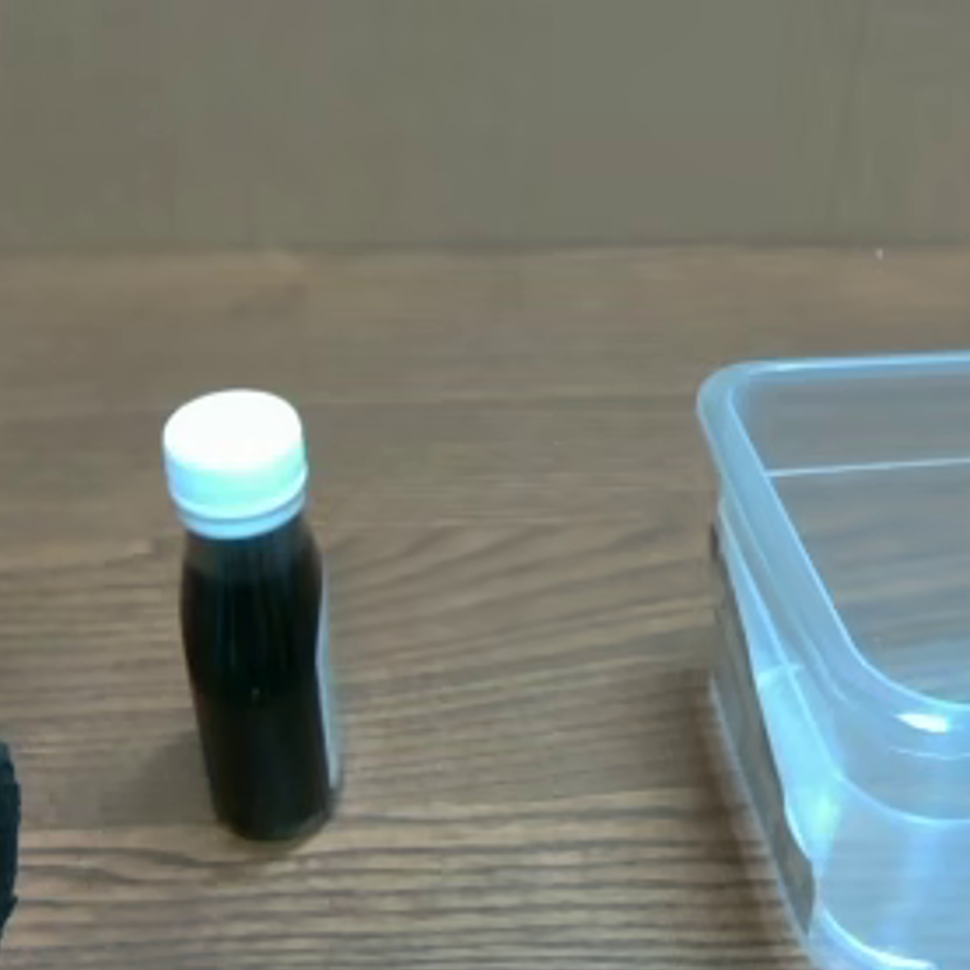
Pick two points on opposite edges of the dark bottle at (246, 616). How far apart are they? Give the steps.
Physical span ≈ 3.1 cm
Edge pixels: (184, 623), (324, 609)
Span in the image = √((324 - 184)² + (623 - 609)²) = 141 px
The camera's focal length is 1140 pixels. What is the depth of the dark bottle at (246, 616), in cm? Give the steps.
Depth = focal length × physical span / span in the image = 1140 × 3.1 / 141 = 25.1 cm
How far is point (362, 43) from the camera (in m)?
0.555
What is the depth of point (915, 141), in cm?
61.1
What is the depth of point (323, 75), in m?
0.561
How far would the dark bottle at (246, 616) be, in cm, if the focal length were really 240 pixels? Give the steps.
Depth = focal length × physical span / span in the image = 240 × 3.1 / 141 = 5.3 cm
